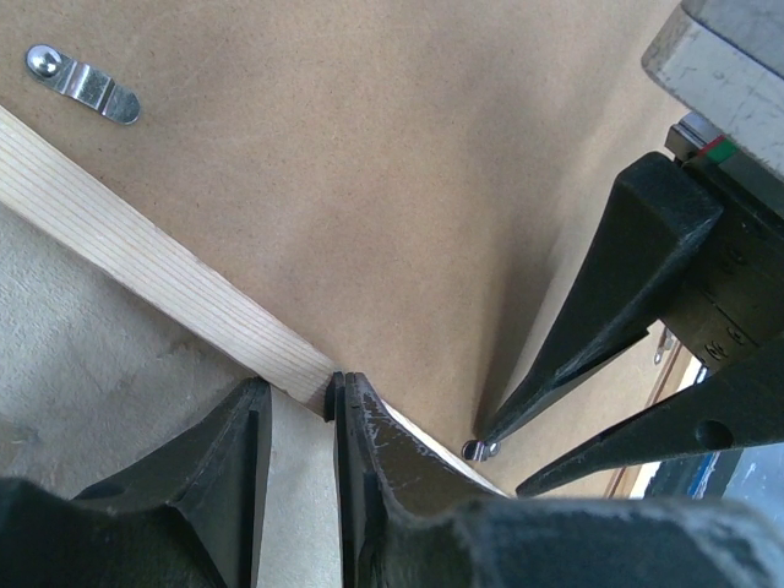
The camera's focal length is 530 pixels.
How far to the side of the end effector does the metal turn clip lie, in meters? left: 0.046
How far ahead of your fingertips is the metal turn clip, counting only the way the gripper faces, in meters? 0.026
